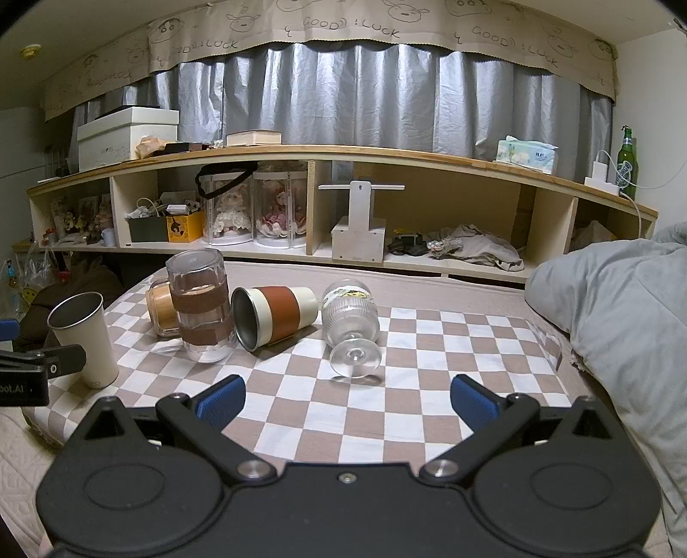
**Pixel x=250, y=413 vs the checkered cloth near x=412, y=382, which is nearer the lens?**
pixel x=250, y=413

**What's the z-distance of pixel x=547, y=156 from the camera?**
27.4in

**Camera distance of pixel x=269, y=235?**
34.6in

**Find the depth of pixel x=94, y=389.**
11.6in

**Depth-wise, which is further back, pixel x=250, y=435 or pixel x=245, y=67?**
pixel x=245, y=67

**Quick one: depth of pixel x=318, y=444?**
10.9in

**What's the 3D distance pixel x=547, y=156 to the checkered cloth near x=412, y=382?**
29.7in

